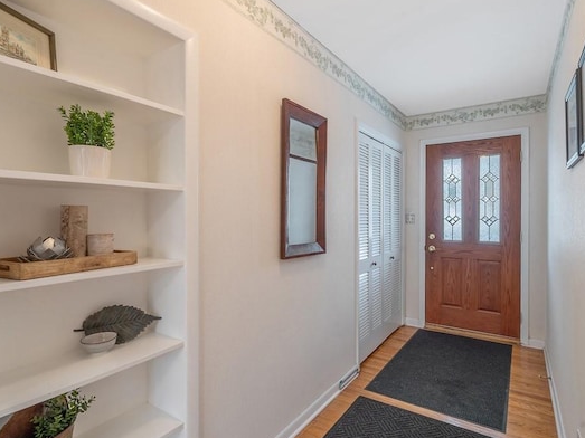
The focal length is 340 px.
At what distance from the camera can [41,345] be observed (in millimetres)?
1118

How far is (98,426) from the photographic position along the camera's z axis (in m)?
1.25

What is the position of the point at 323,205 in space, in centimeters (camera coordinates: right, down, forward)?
(21, -9, 225)

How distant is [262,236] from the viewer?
179cm

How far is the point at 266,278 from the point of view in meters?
1.82

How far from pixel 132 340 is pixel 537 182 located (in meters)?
3.54

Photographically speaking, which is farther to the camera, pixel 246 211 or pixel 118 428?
pixel 246 211

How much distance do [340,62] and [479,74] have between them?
1144mm

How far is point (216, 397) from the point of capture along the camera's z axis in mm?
1541

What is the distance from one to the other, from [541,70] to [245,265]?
2.68m

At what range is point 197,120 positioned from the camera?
1.35m

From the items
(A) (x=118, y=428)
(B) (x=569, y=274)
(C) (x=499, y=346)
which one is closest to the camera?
(A) (x=118, y=428)

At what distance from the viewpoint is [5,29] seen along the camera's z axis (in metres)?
1.00

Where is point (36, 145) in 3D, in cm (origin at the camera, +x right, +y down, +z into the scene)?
(-78, -22, 110)

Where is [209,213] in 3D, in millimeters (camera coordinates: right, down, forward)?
(-352, -21, 1498)

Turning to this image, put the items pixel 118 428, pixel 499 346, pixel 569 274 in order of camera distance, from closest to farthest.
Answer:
pixel 118 428
pixel 569 274
pixel 499 346

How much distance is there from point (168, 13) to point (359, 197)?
75.4 inches

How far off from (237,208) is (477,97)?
2.74 m

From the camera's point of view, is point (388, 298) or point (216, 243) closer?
point (216, 243)

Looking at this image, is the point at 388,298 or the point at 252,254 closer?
the point at 252,254

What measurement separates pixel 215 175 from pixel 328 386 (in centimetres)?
171

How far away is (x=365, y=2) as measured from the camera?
1.78 metres

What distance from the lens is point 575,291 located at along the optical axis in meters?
1.48
